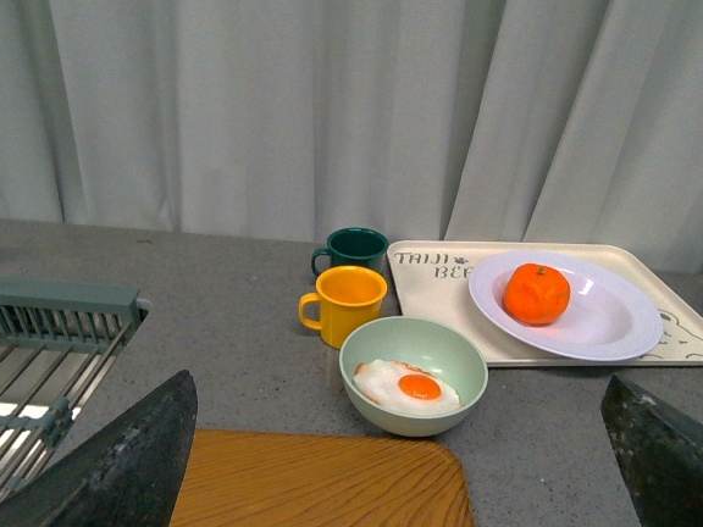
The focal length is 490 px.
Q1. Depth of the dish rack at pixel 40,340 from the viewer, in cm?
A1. roughly 62.7 cm

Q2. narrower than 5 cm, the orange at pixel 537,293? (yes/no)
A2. no

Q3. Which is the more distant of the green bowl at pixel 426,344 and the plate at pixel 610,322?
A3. the plate

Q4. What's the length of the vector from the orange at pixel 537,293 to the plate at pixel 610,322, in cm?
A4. roughly 12.6 cm

